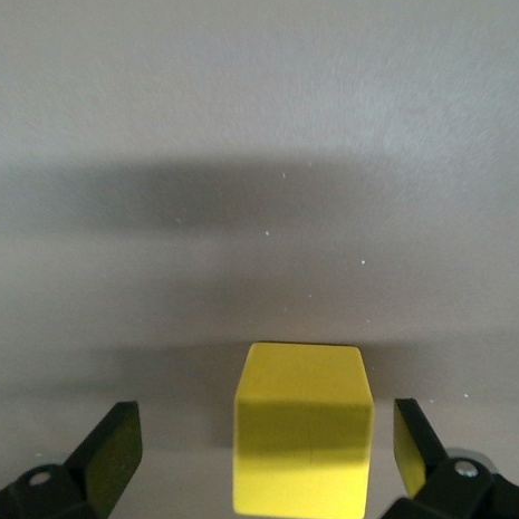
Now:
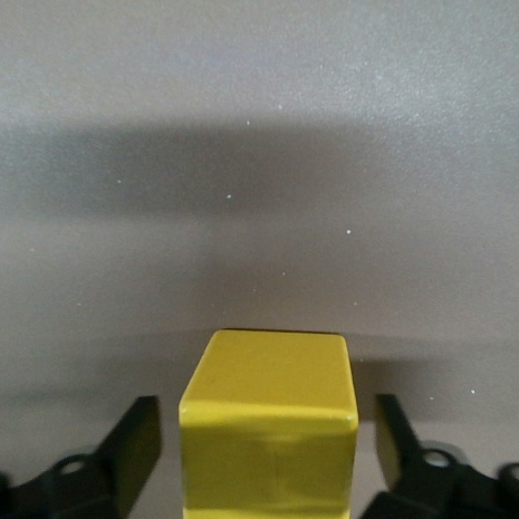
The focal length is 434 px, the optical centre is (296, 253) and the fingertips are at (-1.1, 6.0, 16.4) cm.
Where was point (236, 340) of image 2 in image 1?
[271, 351]
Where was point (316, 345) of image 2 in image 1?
[337, 355]
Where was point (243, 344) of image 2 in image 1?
[278, 354]
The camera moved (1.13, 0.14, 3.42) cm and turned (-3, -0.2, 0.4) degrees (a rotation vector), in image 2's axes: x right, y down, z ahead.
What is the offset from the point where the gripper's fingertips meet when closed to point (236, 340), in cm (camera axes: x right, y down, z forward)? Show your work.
Match in image 1: (271, 351)
Lens distortion: small
Without the rotation = (271, 351) rotated by (3, 0.2, -0.4) degrees = (273, 328)
Shift in x = 273 - 236 = 37 px
Pixels from centre = 273 - 296 = -23 px
Depth = (focal length * move right - pixels from centre * move ahead) / shift = (434 * 1.13 - (-23) * 3.42) / 37 = (490.42 - (-78.66)) / 37 = 569.08 / 37 = 15.4 cm
Right of the camera = (x - centre x) * depth / focal length = (236 - 296) * 15.4 / 434 = -2.1 cm
Down from the camera = (y - centre y) * depth / focal length = (340 - 253) * 15.4 / 434 = 3.1 cm
From the fingertips = (right, down, depth) - fingertips = (-2.1, 3.1, 15.4) - (-1.1, 6.0, 16.4) = (-1.0, -2.9, -1.0) cm
Is that point where the fingertips would close? no
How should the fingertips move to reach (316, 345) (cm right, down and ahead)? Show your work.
Match in image 1: (337, 355)
Lens distortion: small
Without the rotation = (337, 355) rotated by (3, 0.2, -0.4) degrees = (339, 331)
Shift in x = 339 - 316 = 23 px
Pixels from centre = 339 - 296 = 43 px
Depth = (focal length * move right - pixels from centre * move ahead) / shift = (434 * 1.13 - 43 * 3.42) / 23 = (490.42 - 147.06) / 23 = 343.36 / 23 = 14.9 cm
Right of the camera = (x - centre x) * depth / focal length = (316 - 296) * 14.9 / 434 = 0.7 cm
Down from the camera = (y - centre y) * depth / focal length = (345 - 253) * 14.9 / 434 = 3.2 cm
From the fingertips = (right, down, depth) - fingertips = (0.7, 3.2, 14.9) - (-1.1, 6.0, 16.4) = (1.8, -2.8, -1.5) cm
Is that point where the fingertips would close? no
